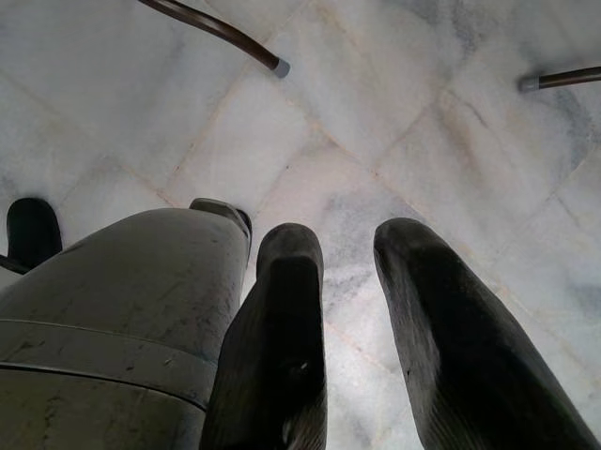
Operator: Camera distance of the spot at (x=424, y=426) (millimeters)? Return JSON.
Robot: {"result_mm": 70}
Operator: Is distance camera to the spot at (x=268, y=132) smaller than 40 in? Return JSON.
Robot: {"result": true}
